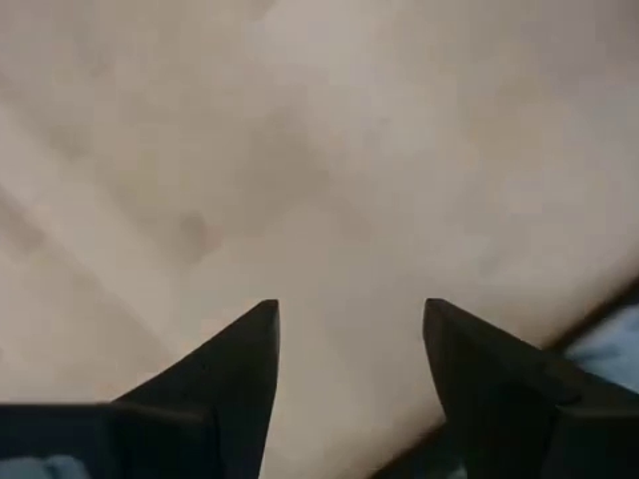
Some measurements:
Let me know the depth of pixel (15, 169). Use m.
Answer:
0.262 metres.
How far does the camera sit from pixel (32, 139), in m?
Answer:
0.258 metres.
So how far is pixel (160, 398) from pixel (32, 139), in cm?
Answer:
26.6 centimetres.
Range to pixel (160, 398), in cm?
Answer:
5.8 centimetres.
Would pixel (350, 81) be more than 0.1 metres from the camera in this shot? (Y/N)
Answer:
Y.
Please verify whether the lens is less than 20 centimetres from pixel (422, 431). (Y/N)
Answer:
N.
